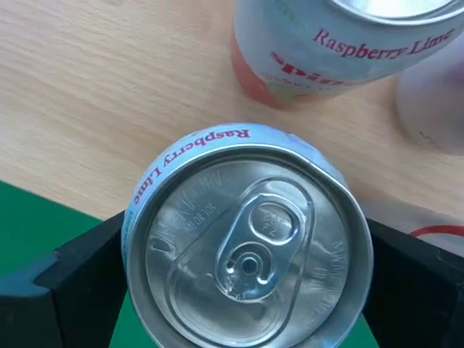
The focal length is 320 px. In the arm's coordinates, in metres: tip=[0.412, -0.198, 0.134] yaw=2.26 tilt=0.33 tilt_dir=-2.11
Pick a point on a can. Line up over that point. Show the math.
Can: at (246, 246)
Spot straight below the gripper: (245, 228)
Error right in the picture ≈ 0.001 m
Error up in the picture ≈ 0.003 m
Picture right, in the arm's axes = (cos(yaw), sin(yaw)) = (cos(2.26), sin(2.26)) = (-0.636, 0.772)
Picture up, in the arm's axes = (-sin(yaw), cos(yaw)) = (-0.772, -0.636)
Move = error right × picture right + error up × picture up = 0.001 × (-0.636, 0.772) + 0.003 × (-0.772, -0.636) = (-0.003, -0.001) m
New position = tip + move = (0.412, -0.198) + (-0.003, -0.001) = (0.409, -0.199) m
Distance to move = √((-0.003)² + (-0.001)²) = 0.003 m
Already lined up (within 0.02 m)? 0.003 < 0.02, so yes
